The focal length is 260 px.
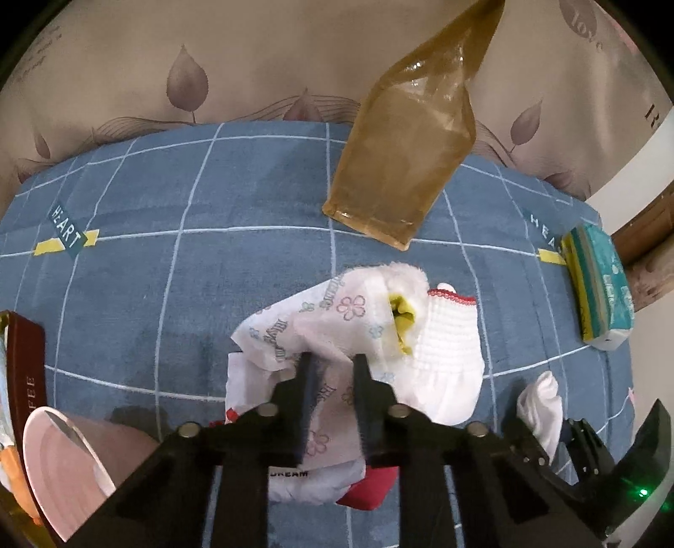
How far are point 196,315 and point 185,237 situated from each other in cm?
6.8

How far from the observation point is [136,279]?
0.531 ft

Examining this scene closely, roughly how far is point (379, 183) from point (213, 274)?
0.439 feet

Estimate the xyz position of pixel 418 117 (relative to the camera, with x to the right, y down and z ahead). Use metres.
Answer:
(0.048, -0.096, 0.115)

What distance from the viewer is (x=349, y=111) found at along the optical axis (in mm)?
256

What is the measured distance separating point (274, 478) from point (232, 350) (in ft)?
0.277

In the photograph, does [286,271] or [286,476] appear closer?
[286,476]

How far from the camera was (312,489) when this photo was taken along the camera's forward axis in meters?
0.106

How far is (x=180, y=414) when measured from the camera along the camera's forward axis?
133mm

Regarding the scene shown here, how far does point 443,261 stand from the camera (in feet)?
0.688

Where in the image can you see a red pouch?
[371,485]

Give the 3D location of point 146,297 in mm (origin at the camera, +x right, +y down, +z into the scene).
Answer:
(-139, 6, 158)

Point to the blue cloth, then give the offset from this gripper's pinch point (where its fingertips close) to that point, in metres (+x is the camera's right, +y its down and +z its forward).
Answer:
(177,270), offset (-0.117, -0.050, 0.040)

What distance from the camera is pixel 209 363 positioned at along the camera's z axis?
15.0 cm

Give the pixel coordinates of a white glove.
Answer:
(451, 358)

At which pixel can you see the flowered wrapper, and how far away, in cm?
(320, 333), 11.9 cm

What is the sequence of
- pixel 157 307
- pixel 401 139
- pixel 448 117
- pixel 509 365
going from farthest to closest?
pixel 509 365 → pixel 157 307 → pixel 401 139 → pixel 448 117

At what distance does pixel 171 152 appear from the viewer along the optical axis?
215mm

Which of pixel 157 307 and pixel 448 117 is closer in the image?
pixel 448 117

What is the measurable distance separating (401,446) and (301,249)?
6.13 inches

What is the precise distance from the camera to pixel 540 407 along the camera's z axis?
136 millimetres
